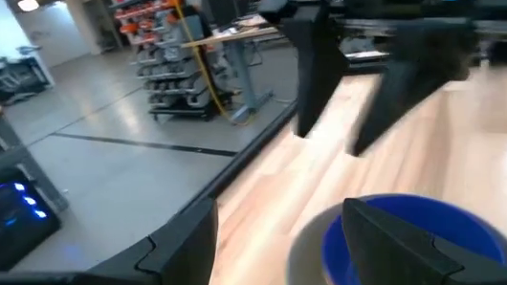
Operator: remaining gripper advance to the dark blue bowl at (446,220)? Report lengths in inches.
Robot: around 4.3 inches
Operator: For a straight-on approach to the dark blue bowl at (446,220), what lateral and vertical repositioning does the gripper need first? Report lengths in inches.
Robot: 5.4 inches to the right / 2.7 inches down
